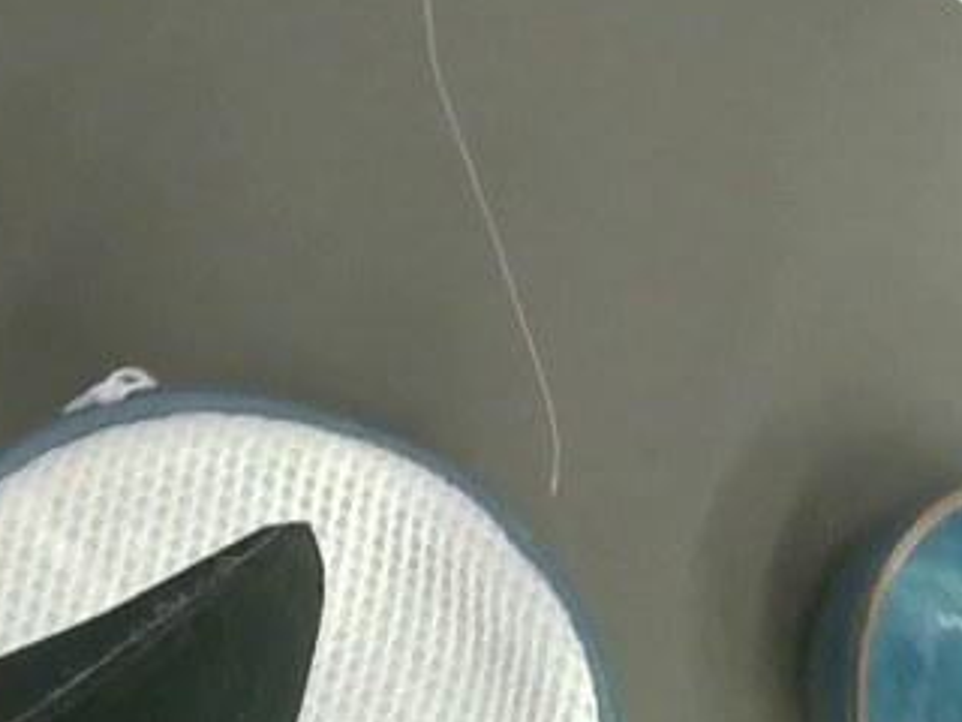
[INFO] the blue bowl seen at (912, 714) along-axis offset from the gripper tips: 117 millimeters.
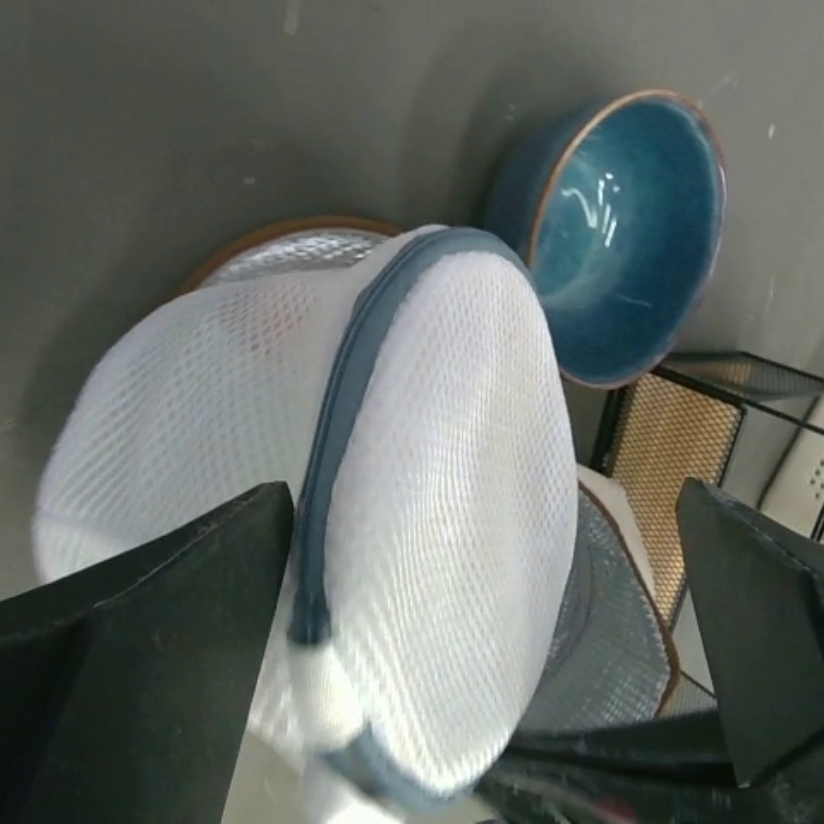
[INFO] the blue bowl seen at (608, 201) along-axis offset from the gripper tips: 242 millimeters.
